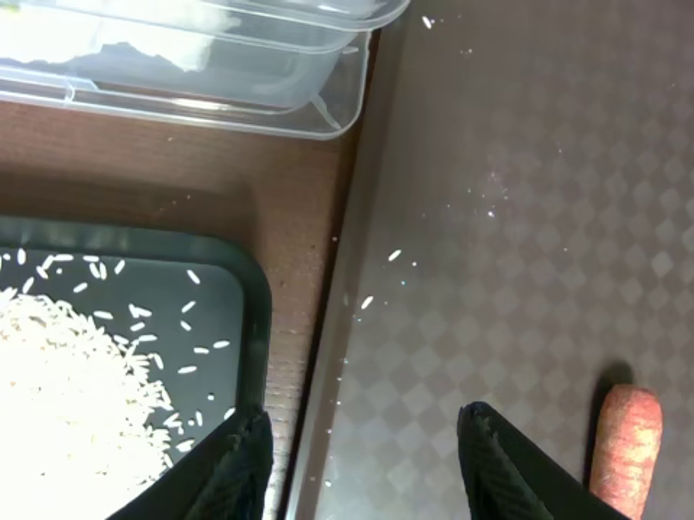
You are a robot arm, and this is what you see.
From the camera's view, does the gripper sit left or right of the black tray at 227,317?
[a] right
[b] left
a
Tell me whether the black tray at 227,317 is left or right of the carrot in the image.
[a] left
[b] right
a
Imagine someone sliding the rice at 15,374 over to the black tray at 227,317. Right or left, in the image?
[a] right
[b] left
a
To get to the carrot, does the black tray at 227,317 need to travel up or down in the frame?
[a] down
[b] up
a
